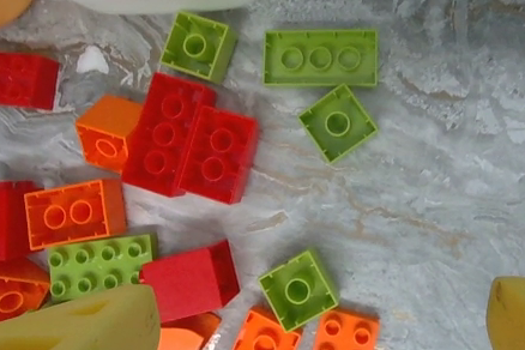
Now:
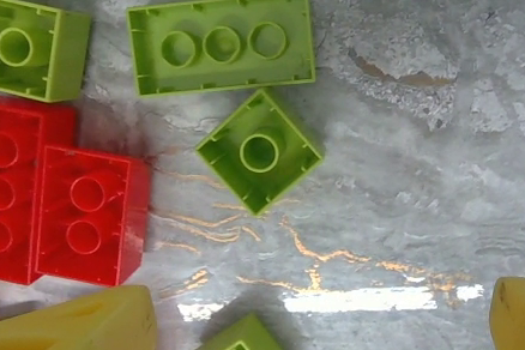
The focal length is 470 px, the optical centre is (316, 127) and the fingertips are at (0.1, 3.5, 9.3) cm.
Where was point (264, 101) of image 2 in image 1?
[344, 90]
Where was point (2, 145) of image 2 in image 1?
[173, 104]
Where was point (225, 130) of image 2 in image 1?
[317, 107]
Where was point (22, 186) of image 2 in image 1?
[179, 132]
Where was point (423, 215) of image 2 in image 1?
[439, 187]
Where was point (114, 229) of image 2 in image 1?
[232, 169]
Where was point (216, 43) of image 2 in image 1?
[316, 58]
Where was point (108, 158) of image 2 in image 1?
[240, 117]
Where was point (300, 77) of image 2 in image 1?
[367, 81]
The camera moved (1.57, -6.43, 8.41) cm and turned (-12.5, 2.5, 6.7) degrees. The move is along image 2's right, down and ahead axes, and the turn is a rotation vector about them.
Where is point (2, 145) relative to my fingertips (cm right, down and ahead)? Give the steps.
Match in image 1: (173, 104)
Lens distortion: small
Without the rotation = (173, 104) rotated by (12.5, -2.5, -6.7) degrees = (137, 17)
Parallax in x = 137 - 2 = 135 px
Pixels from centre = 137 - 316 = -179 px
Depth = (focal length * move right - pixels from centre * move ahead) / parallax = (470 * 1.57 - (-179) * 8.41) / 135 = (737.9 - (-1505.39)) / 135 = 2243.29 / 135 = 16.6 cm
Right of the camera = (x - centre x) * depth / focal length = (2 - 316) * 16.6 / 470 = -11.1 cm
Down from the camera = (y - centre y) * depth / focal length = (145 - 127) * 16.6 / 470 = 0.6 cm
From the fingertips = (right, down, depth) - fingertips = (-11.1, 0.6, 16.6) - (0.1, 3.5, 9.3) = (-11.2, -2.9, 7.3) cm
Between the fingers? no
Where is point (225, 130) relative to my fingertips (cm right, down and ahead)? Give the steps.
Match in image 1: (317, 107)
Lens distortion: small
Without the rotation = (317, 107) rotated by (12.5, -2.5, -6.7) degrees = (288, 3)
Parallax in y = 3 - 130 = -127 px
Pixels from centre = 3 - 127 = -124 px
Depth = (focal length * move down - pixels from centre * move ahead) / parallax = (470 * (-6.43) - (-124) * 8.41) / (-127) = (-3022.1 - (-1042.84)) / (-127) = -1979.26 / (-127) = 15.6 cm
Right of the camera = (x - centre x) * depth / focal length = (225 - 316) * 15.6 / 470 = -3.0 cm
Down from the camera = (y - centre y) * depth / focal length = (130 - 127) * 15.6 / 470 = 0.1 cm
From the fingertips = (right, down, depth) - fingertips = (-3.0, 0.1, 15.6) - (0.1, 3.5, 9.3) = (-3.1, -3.4, 6.3) cm
Between the fingers? no
